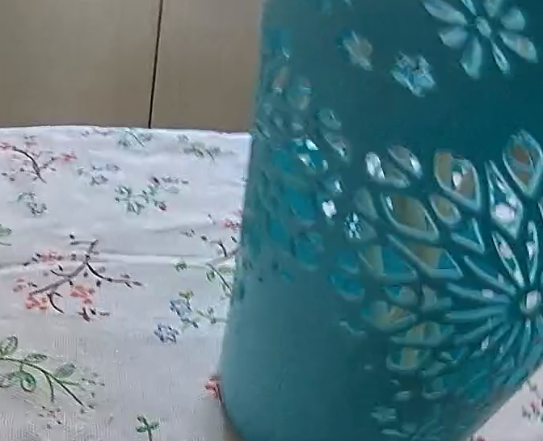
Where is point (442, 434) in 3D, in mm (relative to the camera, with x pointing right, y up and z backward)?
(52, -56, -127)

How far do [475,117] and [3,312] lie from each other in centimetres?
17.8

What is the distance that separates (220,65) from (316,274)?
998 mm

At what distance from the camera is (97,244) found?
22.7cm

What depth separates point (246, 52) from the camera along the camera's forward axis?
103.6 centimetres

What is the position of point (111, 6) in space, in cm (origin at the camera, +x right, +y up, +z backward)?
(-29.1, 45.4, -92.1)

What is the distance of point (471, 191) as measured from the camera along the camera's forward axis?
0.086 meters

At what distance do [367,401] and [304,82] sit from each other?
0.256 feet

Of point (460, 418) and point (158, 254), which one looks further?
point (158, 254)

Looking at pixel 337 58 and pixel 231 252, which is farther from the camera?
pixel 231 252

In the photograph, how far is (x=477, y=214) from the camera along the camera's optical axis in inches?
3.44

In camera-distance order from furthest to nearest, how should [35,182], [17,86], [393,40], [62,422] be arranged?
[17,86]
[35,182]
[62,422]
[393,40]

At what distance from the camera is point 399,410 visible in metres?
0.120

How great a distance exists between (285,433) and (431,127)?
101 mm

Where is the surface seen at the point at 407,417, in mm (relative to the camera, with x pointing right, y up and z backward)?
(38, -48, -121)

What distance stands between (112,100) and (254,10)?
36.3cm

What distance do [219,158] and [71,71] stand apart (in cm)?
78.5

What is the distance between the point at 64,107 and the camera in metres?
1.011

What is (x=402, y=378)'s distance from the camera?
0.370ft

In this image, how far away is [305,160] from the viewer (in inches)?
4.20

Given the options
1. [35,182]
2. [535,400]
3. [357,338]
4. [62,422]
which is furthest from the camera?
[35,182]

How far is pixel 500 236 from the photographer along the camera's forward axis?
0.289 ft

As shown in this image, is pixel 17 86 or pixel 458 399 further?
pixel 17 86
